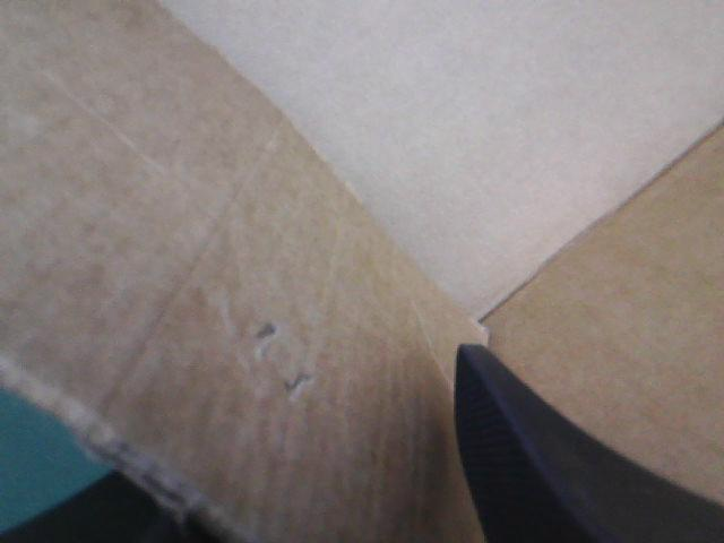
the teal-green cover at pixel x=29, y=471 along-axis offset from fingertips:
5.3 centimeters.
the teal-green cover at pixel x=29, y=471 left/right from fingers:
11.3 centimeters left.
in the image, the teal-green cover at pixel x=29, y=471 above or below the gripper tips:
Below.
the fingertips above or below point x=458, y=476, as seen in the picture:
Above.
